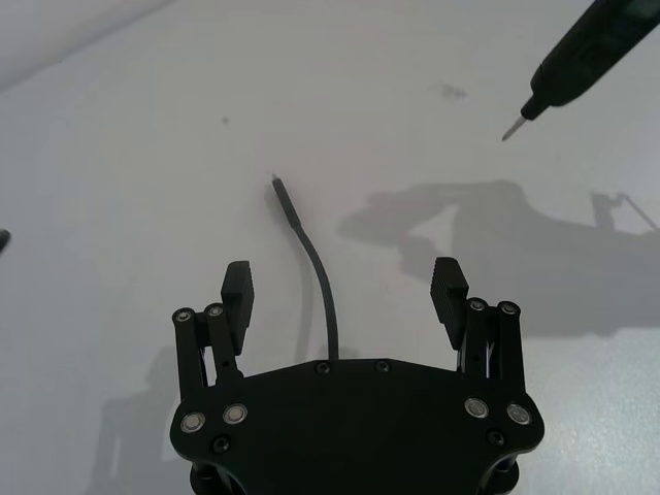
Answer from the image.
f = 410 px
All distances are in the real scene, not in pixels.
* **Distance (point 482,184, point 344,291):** 13.5 cm.
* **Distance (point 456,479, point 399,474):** 1.2 cm.
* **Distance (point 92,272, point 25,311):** 4.8 cm.
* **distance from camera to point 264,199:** 30.9 cm.
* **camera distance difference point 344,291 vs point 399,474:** 17.2 cm.
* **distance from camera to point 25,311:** 27.3 cm.
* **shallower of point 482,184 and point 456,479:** Point 456,479.
